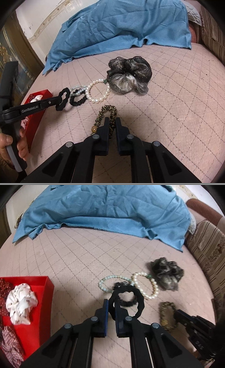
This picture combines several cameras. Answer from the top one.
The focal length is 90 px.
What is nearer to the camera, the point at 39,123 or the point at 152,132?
the point at 152,132

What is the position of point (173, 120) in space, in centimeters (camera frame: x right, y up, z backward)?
(9.7, -3.6, -10.6)

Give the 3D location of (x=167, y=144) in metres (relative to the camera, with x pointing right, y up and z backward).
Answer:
(0.079, -0.066, -0.089)

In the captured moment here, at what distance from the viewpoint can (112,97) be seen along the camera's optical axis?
17.7 centimetres

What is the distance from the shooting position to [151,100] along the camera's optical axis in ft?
0.47

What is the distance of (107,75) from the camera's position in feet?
0.60

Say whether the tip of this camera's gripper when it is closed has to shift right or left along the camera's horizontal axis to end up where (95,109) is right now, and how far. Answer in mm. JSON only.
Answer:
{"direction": "left", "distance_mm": 33}

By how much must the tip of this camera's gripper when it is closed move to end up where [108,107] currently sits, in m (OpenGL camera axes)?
(-0.006, 0.018, -0.027)

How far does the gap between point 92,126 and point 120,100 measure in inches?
2.81

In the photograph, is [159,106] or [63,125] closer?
[159,106]

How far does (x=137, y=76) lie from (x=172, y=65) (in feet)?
0.41

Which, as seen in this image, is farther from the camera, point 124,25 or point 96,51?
point 96,51

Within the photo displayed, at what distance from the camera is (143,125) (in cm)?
12.0

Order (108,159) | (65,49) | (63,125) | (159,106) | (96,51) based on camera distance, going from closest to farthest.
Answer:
(108,159)
(159,106)
(63,125)
(96,51)
(65,49)

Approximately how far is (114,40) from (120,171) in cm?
44.7

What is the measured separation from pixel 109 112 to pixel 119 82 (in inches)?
2.24

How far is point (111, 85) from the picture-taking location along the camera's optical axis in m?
0.17

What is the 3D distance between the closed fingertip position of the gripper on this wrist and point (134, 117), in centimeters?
3.8

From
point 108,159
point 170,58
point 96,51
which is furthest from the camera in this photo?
point 96,51

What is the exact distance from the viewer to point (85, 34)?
345 millimetres

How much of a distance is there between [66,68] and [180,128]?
1.631 feet

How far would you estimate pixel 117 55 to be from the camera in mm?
283

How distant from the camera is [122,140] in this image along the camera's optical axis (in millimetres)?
75

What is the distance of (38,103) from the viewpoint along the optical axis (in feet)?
0.35

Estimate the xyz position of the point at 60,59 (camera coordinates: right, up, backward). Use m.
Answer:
(-0.354, 0.260, -0.484)

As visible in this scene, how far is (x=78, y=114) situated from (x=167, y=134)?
0.577ft

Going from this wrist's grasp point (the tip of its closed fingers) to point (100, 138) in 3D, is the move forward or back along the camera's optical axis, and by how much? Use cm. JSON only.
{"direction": "back", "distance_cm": 5.3}
